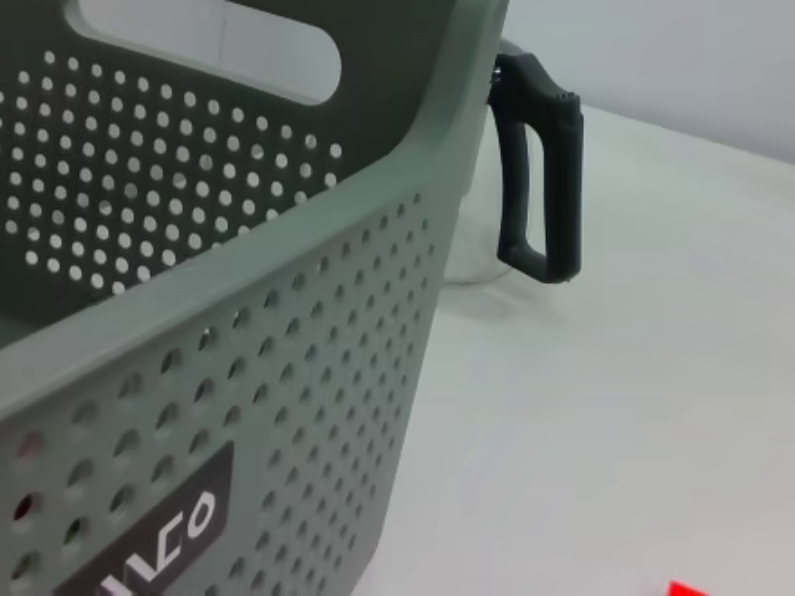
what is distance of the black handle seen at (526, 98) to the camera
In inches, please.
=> 19.8
